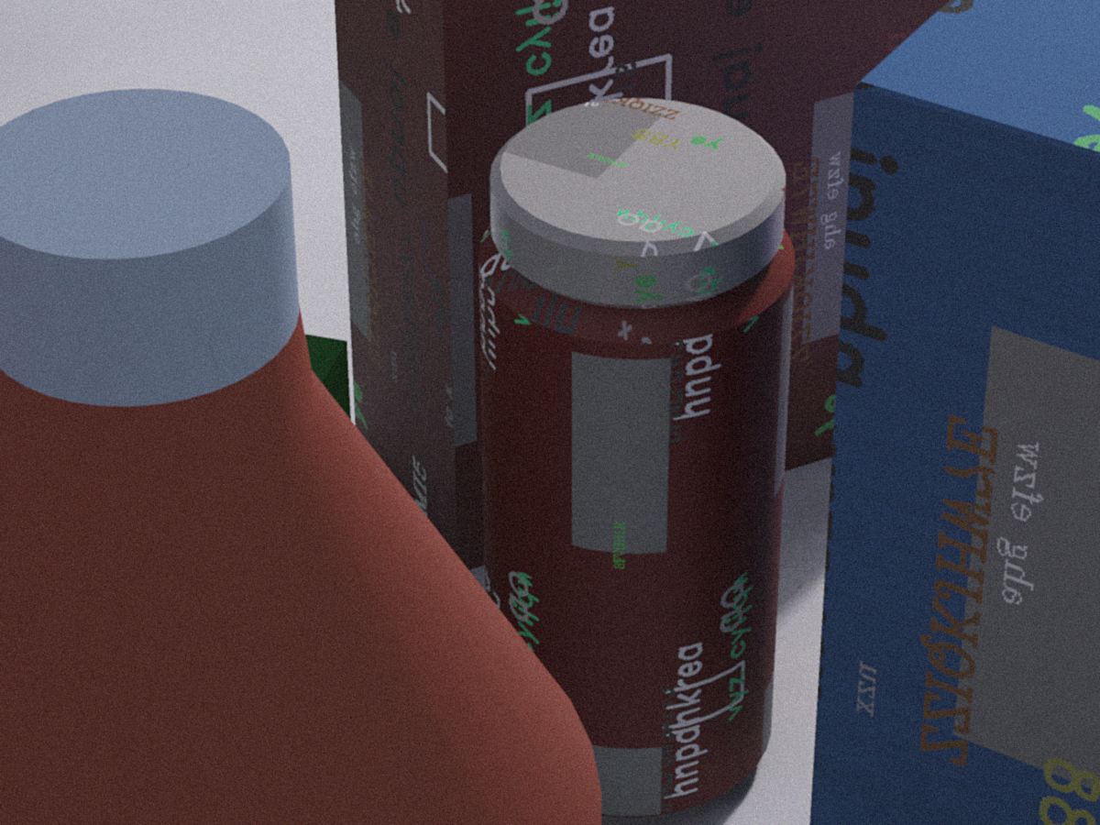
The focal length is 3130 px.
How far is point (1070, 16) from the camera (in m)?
0.549
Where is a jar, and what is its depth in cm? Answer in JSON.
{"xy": [641, 433], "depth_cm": 60.2}
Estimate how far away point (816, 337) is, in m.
0.748
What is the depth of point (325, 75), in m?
0.929
